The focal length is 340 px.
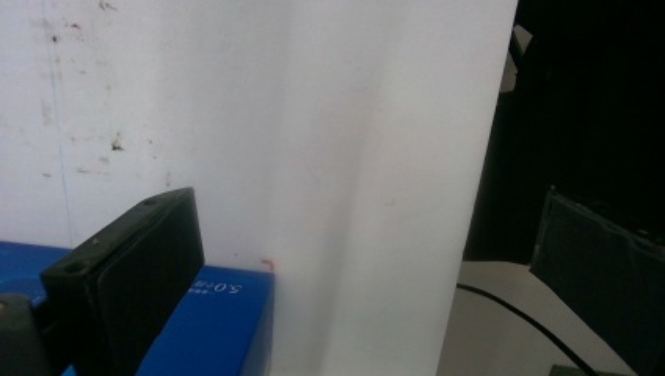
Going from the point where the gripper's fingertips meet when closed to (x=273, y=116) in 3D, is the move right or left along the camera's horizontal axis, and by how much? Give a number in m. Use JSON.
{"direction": "left", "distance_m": 0.050}

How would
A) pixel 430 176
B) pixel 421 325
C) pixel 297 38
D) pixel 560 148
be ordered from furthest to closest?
pixel 560 148, pixel 421 325, pixel 430 176, pixel 297 38

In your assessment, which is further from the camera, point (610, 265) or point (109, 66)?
point (109, 66)

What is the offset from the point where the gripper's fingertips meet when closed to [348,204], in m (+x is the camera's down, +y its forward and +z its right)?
(0.004, 0.132, 0.002)

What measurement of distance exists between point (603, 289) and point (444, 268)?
19.1cm

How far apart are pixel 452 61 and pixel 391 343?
0.22 meters

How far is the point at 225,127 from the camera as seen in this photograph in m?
0.23

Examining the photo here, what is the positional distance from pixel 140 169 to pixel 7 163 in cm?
9.5

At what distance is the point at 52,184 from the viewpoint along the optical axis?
0.24 metres

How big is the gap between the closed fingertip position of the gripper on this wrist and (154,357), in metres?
0.14

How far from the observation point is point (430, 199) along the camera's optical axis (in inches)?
9.63

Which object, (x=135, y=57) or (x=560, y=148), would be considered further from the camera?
(x=560, y=148)

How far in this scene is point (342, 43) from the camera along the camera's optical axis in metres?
0.22

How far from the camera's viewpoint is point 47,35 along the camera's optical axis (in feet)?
0.72

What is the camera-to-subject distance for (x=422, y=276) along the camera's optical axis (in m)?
0.26

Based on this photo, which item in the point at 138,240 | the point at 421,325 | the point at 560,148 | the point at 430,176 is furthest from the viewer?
the point at 560,148

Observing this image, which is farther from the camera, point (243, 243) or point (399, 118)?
point (243, 243)

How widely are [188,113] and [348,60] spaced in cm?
11.3

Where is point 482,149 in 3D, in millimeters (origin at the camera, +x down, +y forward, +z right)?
(-27, 235, 103)

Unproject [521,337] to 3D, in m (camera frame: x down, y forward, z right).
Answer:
(0.499, 1.128, 0.630)

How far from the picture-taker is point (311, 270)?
25.9 centimetres

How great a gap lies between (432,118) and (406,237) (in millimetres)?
87

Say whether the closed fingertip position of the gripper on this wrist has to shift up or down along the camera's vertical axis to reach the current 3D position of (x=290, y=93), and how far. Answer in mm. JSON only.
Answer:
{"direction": "up", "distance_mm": 71}

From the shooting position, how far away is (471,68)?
0.728 feet

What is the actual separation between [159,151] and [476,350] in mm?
1228

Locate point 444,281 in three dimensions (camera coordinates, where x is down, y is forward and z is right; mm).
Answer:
(71, 261, 86)

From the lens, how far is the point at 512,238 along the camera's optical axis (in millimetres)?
375
